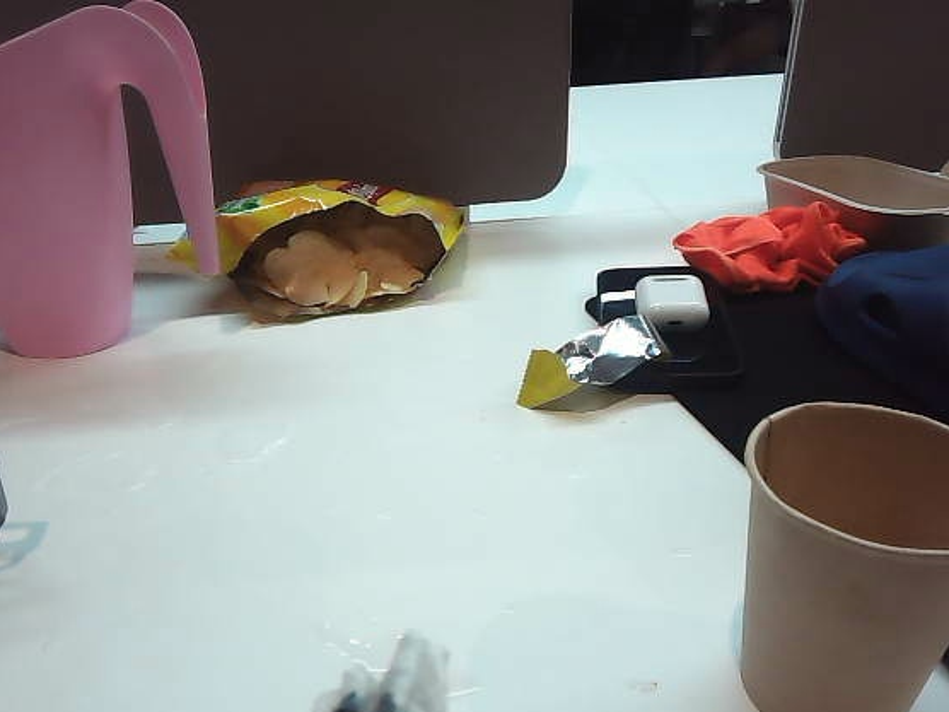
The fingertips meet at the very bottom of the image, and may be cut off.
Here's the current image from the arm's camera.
the beige cup at (835, 613) offset left or right of the fingertips	Right by 12.0 cm
jaw tips to the beige cup at (835, 613) forward along the tool axis	10.1 cm
